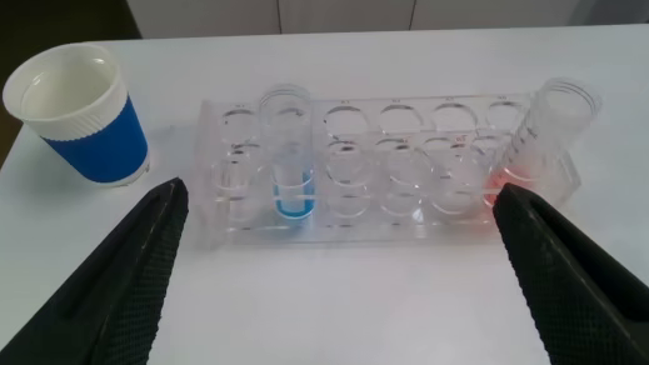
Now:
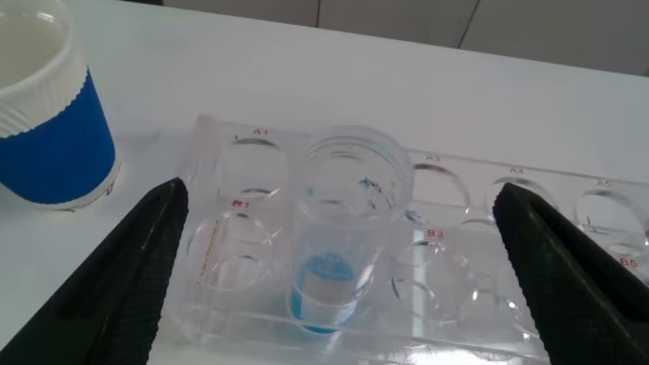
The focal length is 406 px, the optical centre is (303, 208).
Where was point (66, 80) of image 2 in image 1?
[118, 98]
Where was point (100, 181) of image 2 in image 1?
[140, 164]
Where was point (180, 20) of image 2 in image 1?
[169, 48]
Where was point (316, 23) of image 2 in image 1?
[279, 29]
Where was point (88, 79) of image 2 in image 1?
[128, 98]
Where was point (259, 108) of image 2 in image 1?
[236, 99]
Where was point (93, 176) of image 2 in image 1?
[134, 162]
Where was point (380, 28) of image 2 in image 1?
[336, 21]
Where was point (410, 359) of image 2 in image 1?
[356, 234]
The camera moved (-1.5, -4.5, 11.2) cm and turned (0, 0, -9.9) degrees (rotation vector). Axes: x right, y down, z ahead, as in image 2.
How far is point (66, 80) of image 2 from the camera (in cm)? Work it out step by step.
Same point in image 1: (118, 98)
Lens distortion: small
Without the rotation = (118, 98) rotated by (0, 0, 9.9) degrees = (140, 68)
Parallax in x = 140 - 66 = 74 px
Pixels from centre = 140 - 303 = -163 px
Depth = (focal length × move right - pixels from centre × move ahead) / parallax = (406 × (-1.5) - (-163) × 11.2) / 74 = (-609 - (-1825.6)) / 74 = 1216.6 / 74 = 16.4 cm
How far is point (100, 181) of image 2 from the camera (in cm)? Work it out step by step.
Same point in image 1: (140, 164)
Lens distortion: small
Without the rotation = (140, 164) rotated by (0, 0, 9.9) degrees = (150, 137)
Parallax in x = 150 - 100 = 50 px
Pixels from centre = 150 - 303 = -153 px
Depth = (focal length × move right - pixels from centre × move ahead) / parallax = (406 × (-1.5) - (-153) × 11.2) / 50 = (-609 - (-1713.6)) / 50 = 1104.6 / 50 = 22.1 cm
